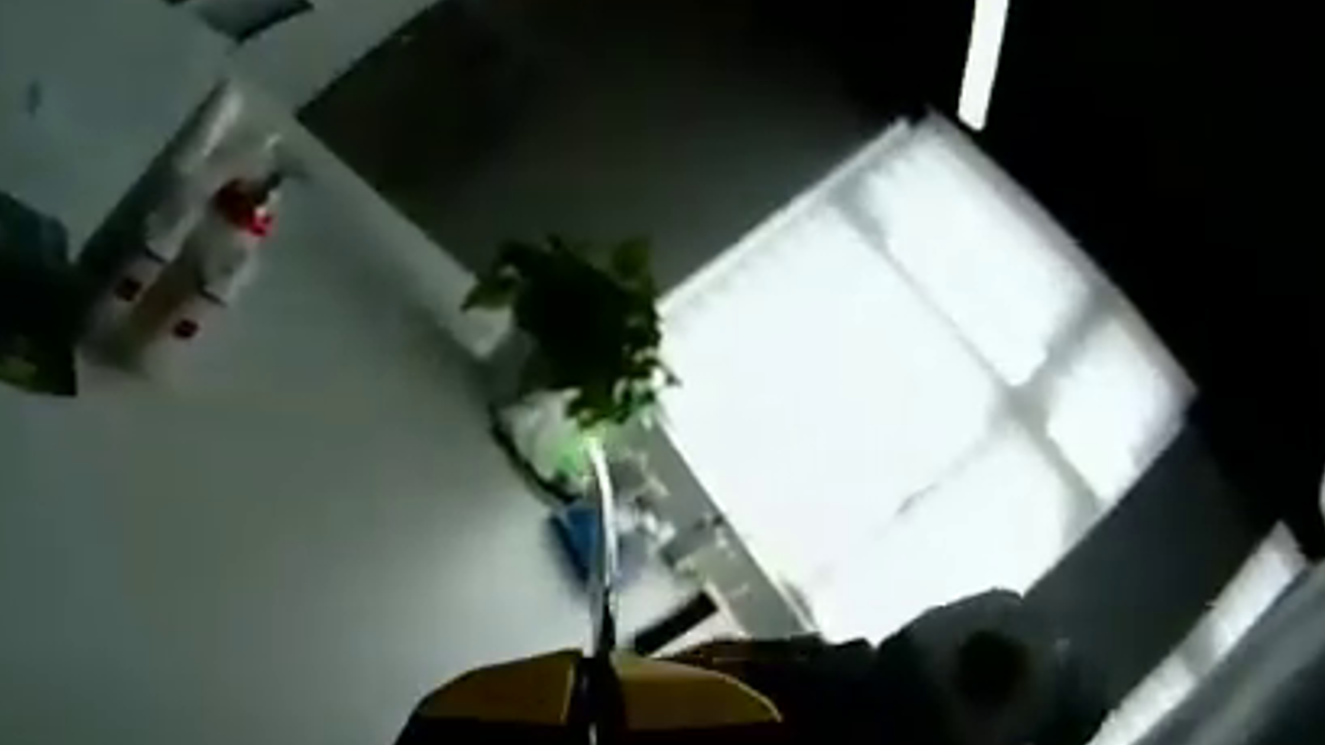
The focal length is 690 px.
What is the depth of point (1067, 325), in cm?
224.2
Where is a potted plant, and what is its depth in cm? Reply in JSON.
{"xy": [587, 370], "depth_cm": 114.8}
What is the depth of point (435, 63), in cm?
344.4
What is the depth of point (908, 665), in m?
0.215
